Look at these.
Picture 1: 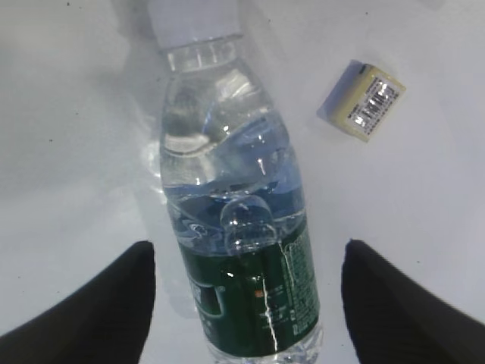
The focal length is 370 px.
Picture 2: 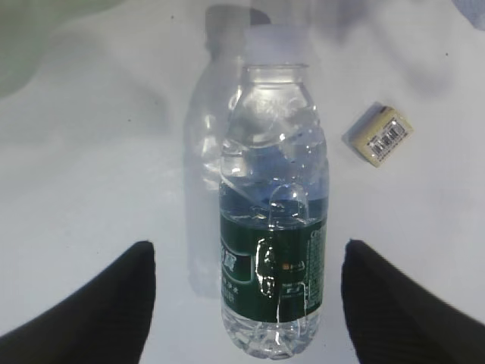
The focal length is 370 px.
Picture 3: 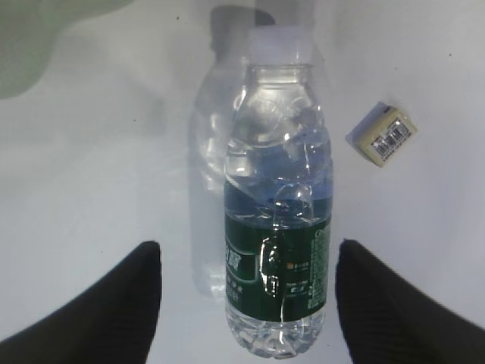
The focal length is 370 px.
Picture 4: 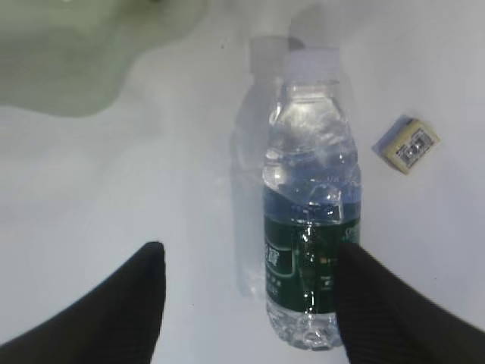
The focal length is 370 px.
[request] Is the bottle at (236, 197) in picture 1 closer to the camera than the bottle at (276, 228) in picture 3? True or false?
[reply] True.
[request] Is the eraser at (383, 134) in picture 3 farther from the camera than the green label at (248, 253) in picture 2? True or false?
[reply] True.
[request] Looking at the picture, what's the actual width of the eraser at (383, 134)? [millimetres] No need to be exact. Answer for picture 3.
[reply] About 23 mm.
